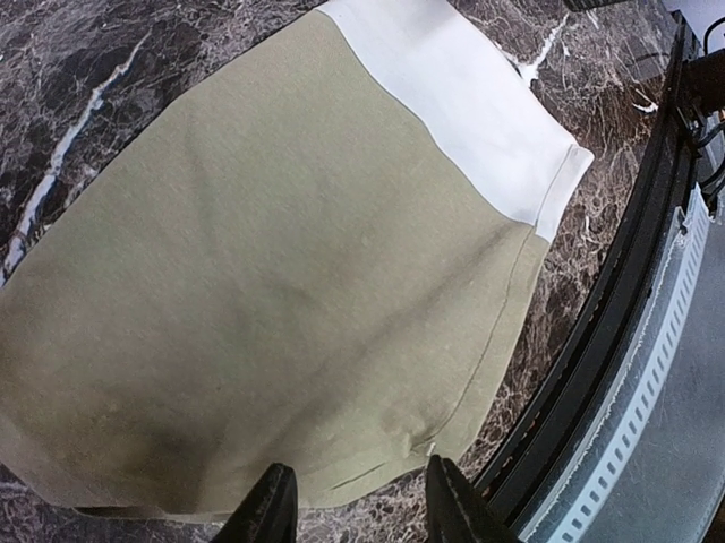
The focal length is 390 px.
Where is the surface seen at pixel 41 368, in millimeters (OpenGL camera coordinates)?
(-109, -33, -103)

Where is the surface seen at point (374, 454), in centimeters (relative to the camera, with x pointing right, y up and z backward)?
(0.9, -7.3, -14.4)

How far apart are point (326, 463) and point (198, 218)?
0.103 meters

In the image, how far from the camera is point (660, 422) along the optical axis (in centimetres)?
22.1

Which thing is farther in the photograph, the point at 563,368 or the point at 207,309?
the point at 563,368

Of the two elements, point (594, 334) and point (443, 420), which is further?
point (594, 334)

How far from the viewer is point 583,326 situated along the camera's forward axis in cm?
19.1

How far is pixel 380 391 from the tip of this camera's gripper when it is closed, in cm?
5.3

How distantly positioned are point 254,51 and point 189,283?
0.294 feet

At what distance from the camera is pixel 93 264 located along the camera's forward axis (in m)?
0.112

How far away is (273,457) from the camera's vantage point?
132 millimetres

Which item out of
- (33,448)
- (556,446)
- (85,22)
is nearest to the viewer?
(33,448)

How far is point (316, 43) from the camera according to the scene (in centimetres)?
13.6

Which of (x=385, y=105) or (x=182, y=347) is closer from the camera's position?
(x=182, y=347)

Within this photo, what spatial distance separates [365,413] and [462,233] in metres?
0.083

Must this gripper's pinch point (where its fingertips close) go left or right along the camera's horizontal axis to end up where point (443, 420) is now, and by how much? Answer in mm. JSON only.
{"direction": "right", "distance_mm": 32}

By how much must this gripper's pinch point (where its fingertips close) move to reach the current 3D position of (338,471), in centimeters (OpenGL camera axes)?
(-0.8, -2.4, -4.6)

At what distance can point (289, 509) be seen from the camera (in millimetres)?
80

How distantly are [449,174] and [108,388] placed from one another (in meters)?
0.157

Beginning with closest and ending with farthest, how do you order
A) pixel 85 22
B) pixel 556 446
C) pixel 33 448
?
pixel 33 448
pixel 85 22
pixel 556 446

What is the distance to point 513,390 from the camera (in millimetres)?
172

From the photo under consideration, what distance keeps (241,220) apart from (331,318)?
4.8 cm

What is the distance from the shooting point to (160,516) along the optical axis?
0.111 meters

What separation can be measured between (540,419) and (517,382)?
0.100 ft

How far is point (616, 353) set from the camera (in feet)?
0.665

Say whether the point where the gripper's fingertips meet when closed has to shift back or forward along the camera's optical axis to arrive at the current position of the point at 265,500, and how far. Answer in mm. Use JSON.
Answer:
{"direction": "back", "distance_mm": 22}

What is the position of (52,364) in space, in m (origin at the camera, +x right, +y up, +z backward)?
(-0.105, -0.032, -0.105)
